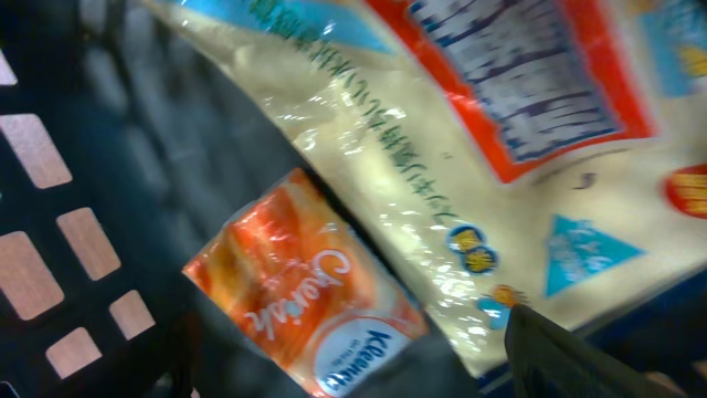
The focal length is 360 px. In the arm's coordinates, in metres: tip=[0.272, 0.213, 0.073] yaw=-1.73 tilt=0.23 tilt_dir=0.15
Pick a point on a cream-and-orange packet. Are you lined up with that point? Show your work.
Cream-and-orange packet: at (288, 272)
Where the gripper would land: (358, 275)
Gap right in the image ≈ -0.024 m
Gap up in the image ≈ 0.001 m
Image right, in the arm's axes = (cos(yaw), sin(yaw)) = (cos(-1.73), sin(-1.73)) = (-0.159, -0.987)
Image up, in the arm's axes = (-sin(yaw), cos(yaw)) = (0.987, -0.159)
Move = gap right × image right + gap up × image up = -0.024 × (-0.159, -0.987) + 0.001 × (0.987, -0.159) = (0.005, 0.024) m
Goal = tip + move = (0.272, 0.213) + (0.005, 0.024) = (0.277, 0.237) m
Distance to move = √(0.005² + 0.024²) = 0.025 m
Lined up (within 0.02 m)? 0.025 ≥ 0.02, so no
